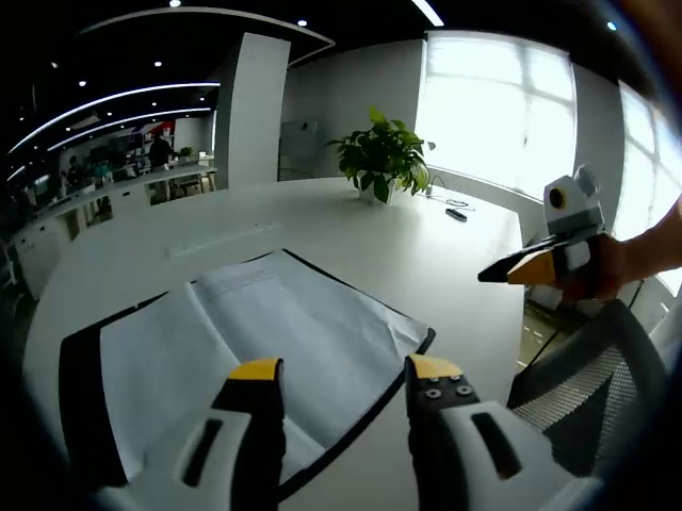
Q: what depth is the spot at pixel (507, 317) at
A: ~289 millimeters
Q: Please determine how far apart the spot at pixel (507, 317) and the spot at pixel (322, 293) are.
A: ~306 millimeters
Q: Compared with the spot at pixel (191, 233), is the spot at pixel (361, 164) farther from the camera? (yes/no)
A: yes
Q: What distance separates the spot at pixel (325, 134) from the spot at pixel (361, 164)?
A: ~2635 millimeters
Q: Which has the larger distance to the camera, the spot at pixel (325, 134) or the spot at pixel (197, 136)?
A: the spot at pixel (197, 136)
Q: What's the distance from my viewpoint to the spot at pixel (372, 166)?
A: ~751 millimeters
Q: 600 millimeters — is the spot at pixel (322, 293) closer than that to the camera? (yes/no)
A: yes
